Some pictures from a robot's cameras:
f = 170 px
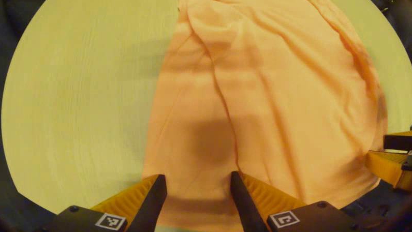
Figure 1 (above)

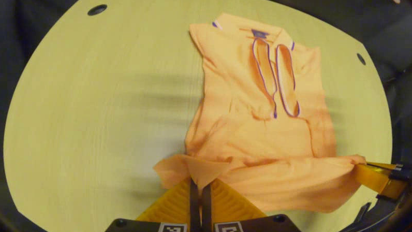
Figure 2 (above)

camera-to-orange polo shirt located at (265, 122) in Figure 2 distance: 25.2cm
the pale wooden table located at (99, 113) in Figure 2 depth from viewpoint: 22.5cm
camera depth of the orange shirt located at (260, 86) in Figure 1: 15.1cm
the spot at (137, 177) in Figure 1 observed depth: 14.4cm
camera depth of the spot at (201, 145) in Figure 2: 22.0cm
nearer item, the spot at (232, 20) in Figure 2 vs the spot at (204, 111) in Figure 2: the spot at (204, 111) in Figure 2
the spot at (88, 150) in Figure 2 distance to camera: 20.3cm
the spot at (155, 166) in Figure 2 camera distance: 21.1cm
